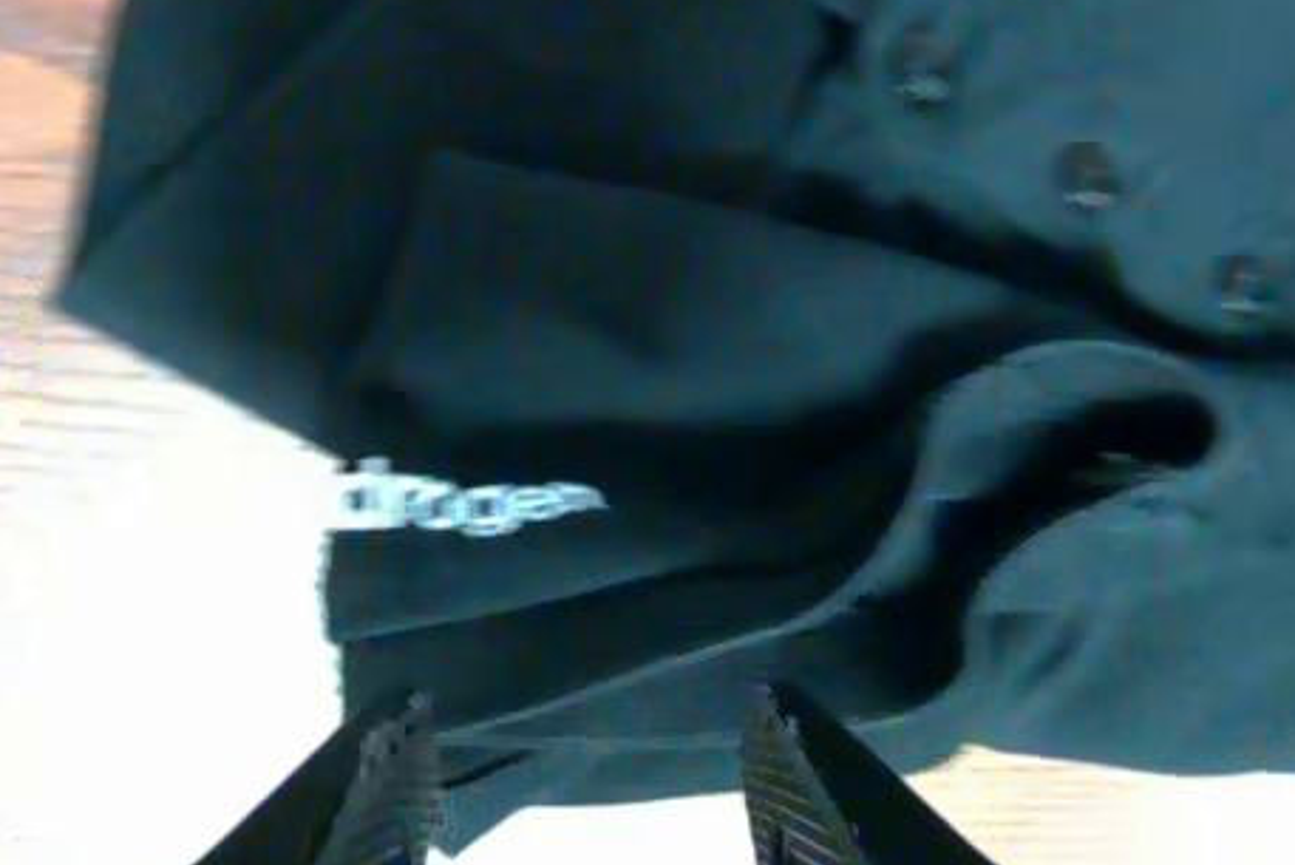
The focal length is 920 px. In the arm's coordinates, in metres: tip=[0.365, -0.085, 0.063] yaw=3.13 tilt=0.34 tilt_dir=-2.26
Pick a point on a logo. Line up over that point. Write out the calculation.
Logo: at (389, 500)
Going straight down, the gripper lands at: (536, 608)
Error right in the picture ≈ -0.019 m
Error up in the picture ≈ 0.016 m
Picture right, in the arm's axes = (cos(yaw), sin(yaw)) = (cos(3.13), sin(3.13)) = (-1.000, 0.012)
Picture up, in the arm's axes = (-sin(yaw), cos(yaw)) = (-0.012, -1.000)
Move = error right · picture right + error up · picture up = -0.019 · (-1.000, 0.012) + 0.016 · (-0.012, -1.000) = (0.019, -0.016) m
Goal = tip + move = (0.365, -0.085) + (0.019, -0.016) = (0.384, -0.101) m
Distance to move = √(0.019² + (-0.016)²) = 0.025 m
Lined up before moving (within 0.02 m)? 0.025 ≥ 0.02, so no
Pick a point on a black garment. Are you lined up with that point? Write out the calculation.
Black garment: at (1024, 302)
Going straight down, the gripper lands at: (536, 608)
Error right in the picture ≈ 0.080 m
Error up in the picture ≈ 0.040 m
Picture right, in the arm's axes = (cos(yaw), sin(yaw)) = (cos(3.13), sin(3.13)) = (-1.000, 0.012)
Picture up, in the arm's axes = (-sin(yaw), cos(yaw)) = (-0.012, -1.000)
Move = error right · picture right + error up · picture up = 0.080 · (-1.000, 0.012) + 0.040 · (-0.012, -1.000) = (-0.080, -0.039) m
Goal = tip + move = (0.365, -0.085) + (-0.080, -0.039) = (0.285, -0.124) m
Distance to move = √((-0.080)² + (-0.039)²) = 0.089 m
Lined up (within 0.02 m)? 0.089 ≥ 0.02, so no
